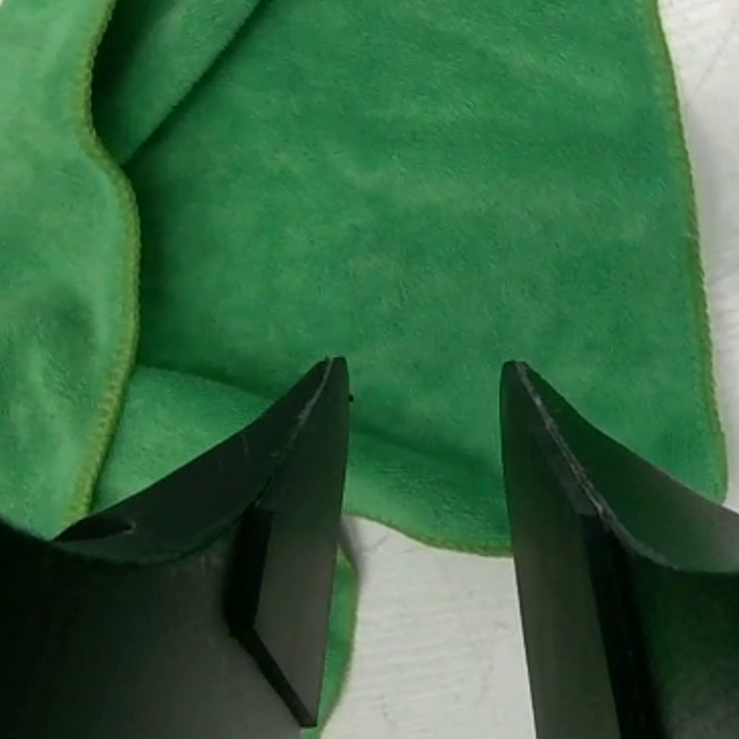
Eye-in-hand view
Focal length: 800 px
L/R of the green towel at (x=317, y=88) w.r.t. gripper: Left
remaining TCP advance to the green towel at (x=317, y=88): 11 cm
